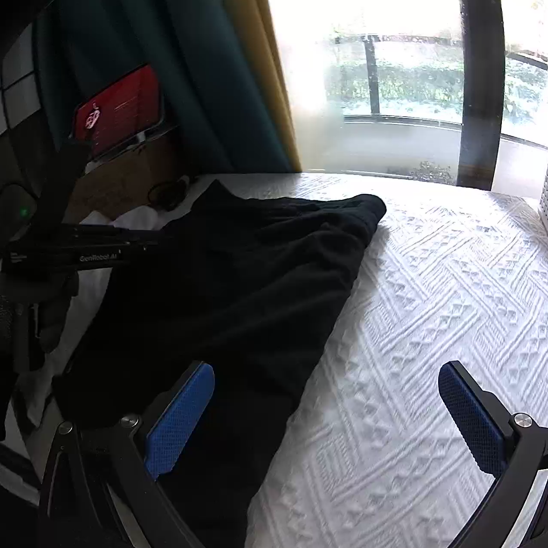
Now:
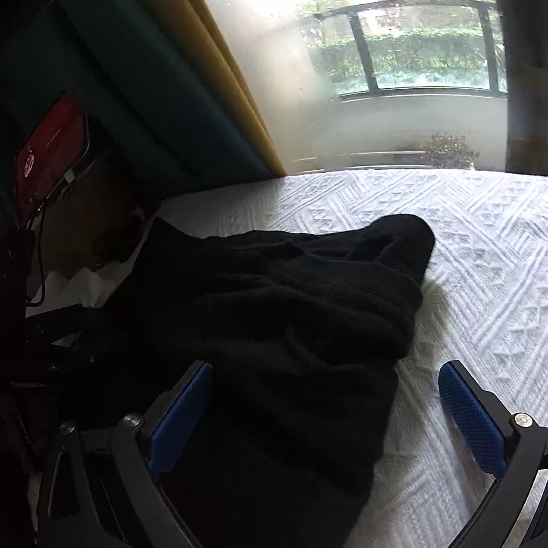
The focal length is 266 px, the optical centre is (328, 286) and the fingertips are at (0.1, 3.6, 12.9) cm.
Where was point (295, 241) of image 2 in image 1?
[314, 202]
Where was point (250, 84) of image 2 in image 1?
[288, 88]
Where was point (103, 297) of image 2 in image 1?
[159, 226]
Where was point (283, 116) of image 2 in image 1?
[306, 123]
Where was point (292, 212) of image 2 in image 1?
[307, 192]
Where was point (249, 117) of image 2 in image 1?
[283, 117]
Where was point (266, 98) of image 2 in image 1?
[297, 105]
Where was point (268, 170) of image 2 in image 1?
[289, 166]
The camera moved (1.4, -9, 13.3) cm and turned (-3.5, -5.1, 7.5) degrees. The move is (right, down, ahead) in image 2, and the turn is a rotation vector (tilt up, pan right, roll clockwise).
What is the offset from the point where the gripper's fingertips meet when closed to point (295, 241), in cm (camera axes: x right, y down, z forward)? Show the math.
Match in image 1: (314, 202)
Lens distortion: too large to triangulate
Estimated depth: about 19.1 cm
Right of the camera = (x - centre x) * depth / focal length = (295 - 328) * 19.1 / 266 = -2.4 cm
Down from the camera = (y - centre y) * depth / focal length = (241 - 286) * 19.1 / 266 = -3.2 cm
From the fingertips = (right, down, depth) - fingertips = (-2.4, -3.2, 19.1) - (0.1, 3.6, 12.9) = (-2.5, -6.8, 6.2) cm
Would closing now pinch that exact spot? no
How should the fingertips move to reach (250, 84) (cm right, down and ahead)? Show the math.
Match in image 1: (288, 88)
Lens distortion: too large to triangulate
Estimated depth: about 19.4 cm
Right of the camera: about -7.6 cm
Down from the camera: about -19.7 cm
From the fingertips = (right, down, depth) - fingertips = (-7.6, -19.7, 19.4) - (0.1, 3.6, 12.9) = (-7.7, -23.3, 6.5) cm
Would closing now pinch that exact spot? no
